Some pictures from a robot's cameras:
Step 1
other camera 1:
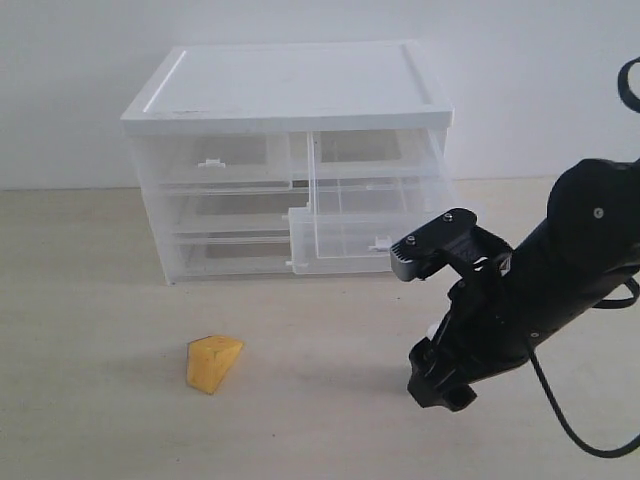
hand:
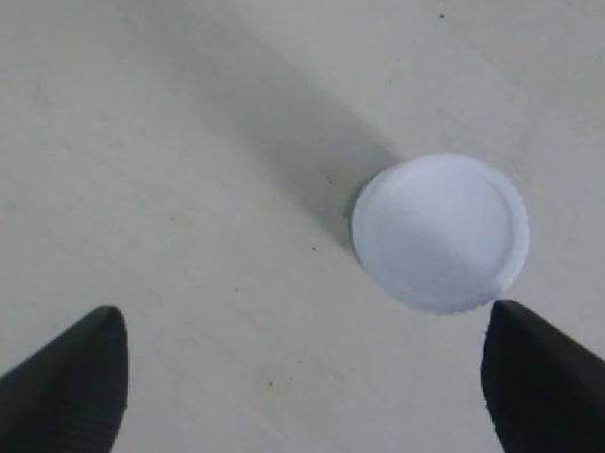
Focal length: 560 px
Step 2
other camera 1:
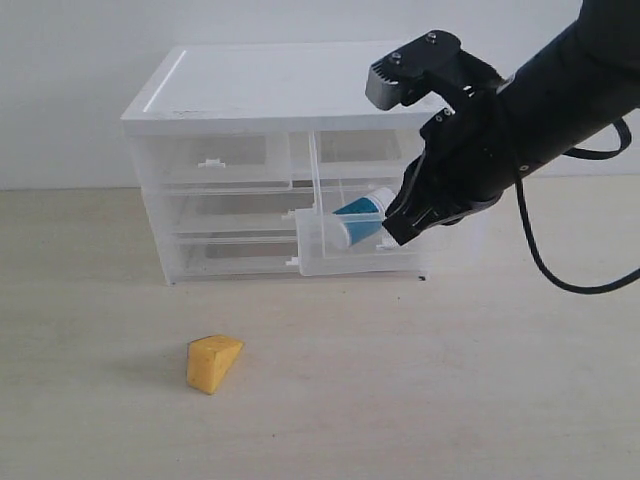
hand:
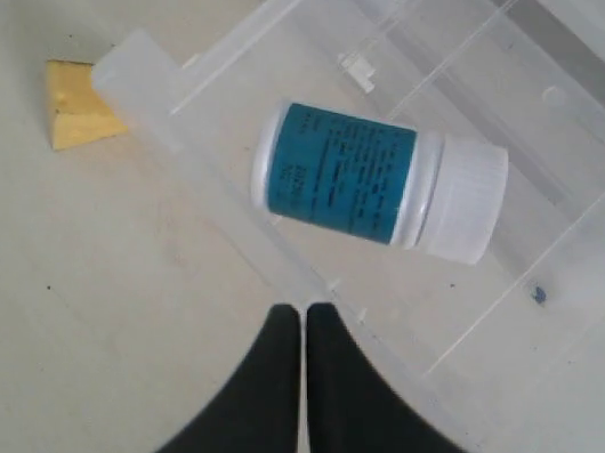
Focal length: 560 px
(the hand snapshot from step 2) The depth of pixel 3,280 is 32.8 centimetres.
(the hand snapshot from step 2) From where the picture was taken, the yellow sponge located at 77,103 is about 31.5 centimetres away.
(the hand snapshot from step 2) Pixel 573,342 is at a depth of 33.0 centimetres.
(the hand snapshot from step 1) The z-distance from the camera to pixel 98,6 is 19.7 centimetres.
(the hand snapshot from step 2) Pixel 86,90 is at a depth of 32.1 centimetres.
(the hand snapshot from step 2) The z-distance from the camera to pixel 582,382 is 32.4 centimetres.
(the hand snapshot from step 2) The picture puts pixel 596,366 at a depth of 32.7 centimetres.
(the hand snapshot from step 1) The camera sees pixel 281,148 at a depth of 19.6 centimetres.
